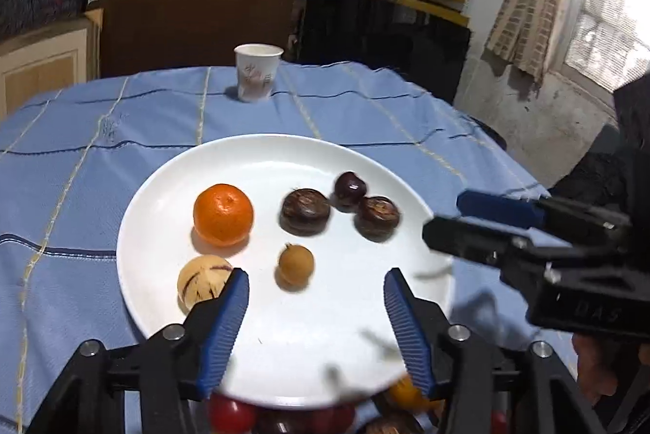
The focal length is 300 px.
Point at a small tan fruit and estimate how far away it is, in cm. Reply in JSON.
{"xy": [296, 265], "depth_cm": 19.4}
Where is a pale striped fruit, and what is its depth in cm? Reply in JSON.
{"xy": [201, 280], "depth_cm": 16.4}
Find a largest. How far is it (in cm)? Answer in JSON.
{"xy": [305, 211], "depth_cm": 24.1}
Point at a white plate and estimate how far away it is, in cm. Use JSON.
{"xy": [164, 191], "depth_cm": 22.8}
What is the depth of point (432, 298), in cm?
19.8
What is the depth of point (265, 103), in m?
0.45
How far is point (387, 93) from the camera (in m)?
0.58
